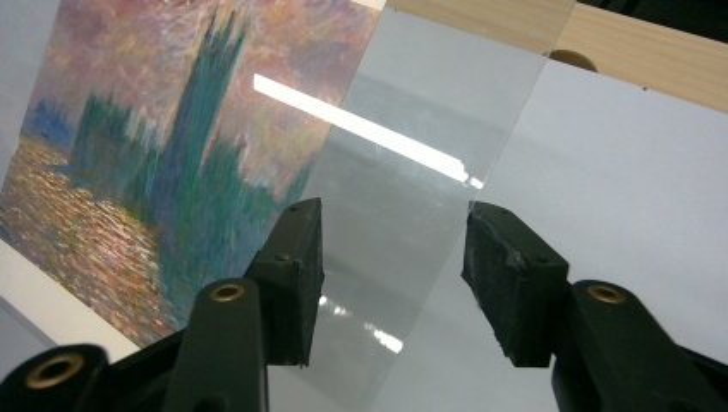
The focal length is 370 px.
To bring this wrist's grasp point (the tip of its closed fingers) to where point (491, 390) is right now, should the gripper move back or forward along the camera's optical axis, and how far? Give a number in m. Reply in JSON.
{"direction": "forward", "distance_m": 0.085}

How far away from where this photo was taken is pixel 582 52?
30.3 centimetres

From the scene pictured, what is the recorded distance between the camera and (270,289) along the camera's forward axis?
0.075 metres

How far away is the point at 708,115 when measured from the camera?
10.02 inches

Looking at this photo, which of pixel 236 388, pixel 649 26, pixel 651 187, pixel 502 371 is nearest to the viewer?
pixel 236 388

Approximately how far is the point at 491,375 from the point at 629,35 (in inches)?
11.62

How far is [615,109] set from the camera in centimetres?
26.4

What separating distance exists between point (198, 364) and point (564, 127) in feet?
0.913

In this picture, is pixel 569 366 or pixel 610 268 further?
pixel 610 268

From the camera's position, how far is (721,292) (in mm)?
209

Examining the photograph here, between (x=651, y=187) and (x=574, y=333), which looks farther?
(x=651, y=187)

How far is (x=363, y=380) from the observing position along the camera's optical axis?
0.206 meters

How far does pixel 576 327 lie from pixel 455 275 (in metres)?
0.162

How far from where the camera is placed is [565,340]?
71 mm

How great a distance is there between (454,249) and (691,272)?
0.136 meters

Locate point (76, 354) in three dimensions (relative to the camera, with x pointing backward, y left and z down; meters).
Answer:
(-0.057, 0.044, 0.023)

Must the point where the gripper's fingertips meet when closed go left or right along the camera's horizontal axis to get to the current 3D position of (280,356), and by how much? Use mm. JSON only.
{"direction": "left", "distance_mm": 26}

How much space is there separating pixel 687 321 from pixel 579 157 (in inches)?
4.45

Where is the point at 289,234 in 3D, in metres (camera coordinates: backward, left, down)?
(-0.088, 0.017, 0.007)

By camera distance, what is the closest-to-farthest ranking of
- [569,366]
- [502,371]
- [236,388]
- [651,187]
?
[236,388] < [569,366] < [502,371] < [651,187]

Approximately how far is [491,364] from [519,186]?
0.375ft

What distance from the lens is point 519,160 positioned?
0.838ft

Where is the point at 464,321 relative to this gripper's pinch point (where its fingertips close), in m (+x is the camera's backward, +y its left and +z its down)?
(-0.101, -0.049, 0.060)

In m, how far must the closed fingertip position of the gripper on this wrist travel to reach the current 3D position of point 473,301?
0.129

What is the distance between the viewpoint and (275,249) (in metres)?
0.080

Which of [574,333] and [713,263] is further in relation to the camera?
[713,263]

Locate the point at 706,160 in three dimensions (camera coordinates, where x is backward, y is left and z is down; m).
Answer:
(-0.242, -0.224, -0.029)
